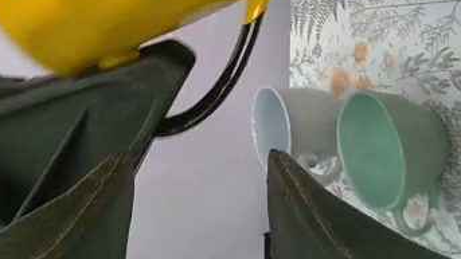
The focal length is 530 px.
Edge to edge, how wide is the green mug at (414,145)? 3 in.
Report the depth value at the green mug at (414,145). 15 in.
